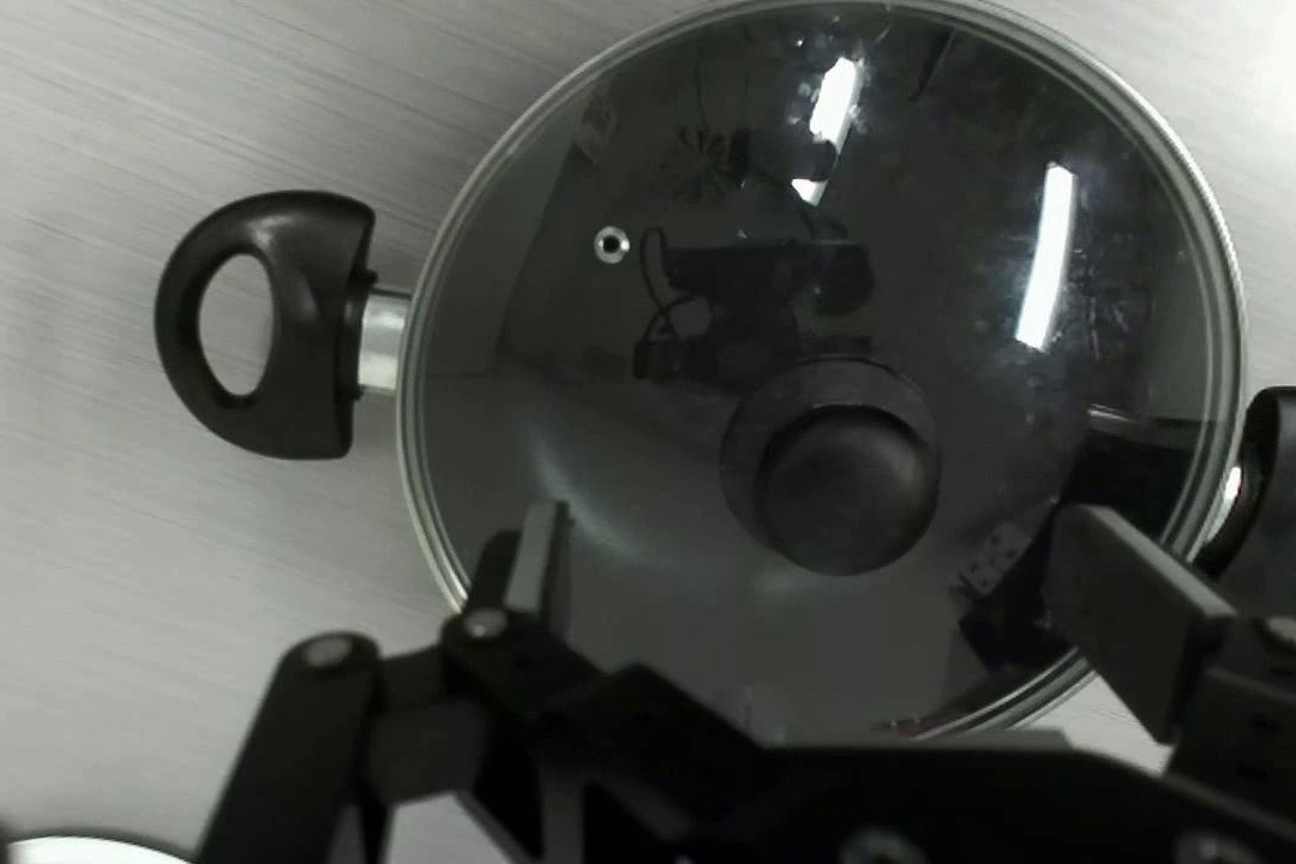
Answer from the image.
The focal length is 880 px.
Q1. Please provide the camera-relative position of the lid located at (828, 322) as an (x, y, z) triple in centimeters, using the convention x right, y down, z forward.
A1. (5.3, -3.3, 25.5)

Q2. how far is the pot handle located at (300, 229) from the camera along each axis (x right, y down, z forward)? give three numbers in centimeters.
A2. (-10.2, -6.1, 26.1)

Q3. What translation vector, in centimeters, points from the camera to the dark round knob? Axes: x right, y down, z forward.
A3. (5.4, 0.9, 23.2)

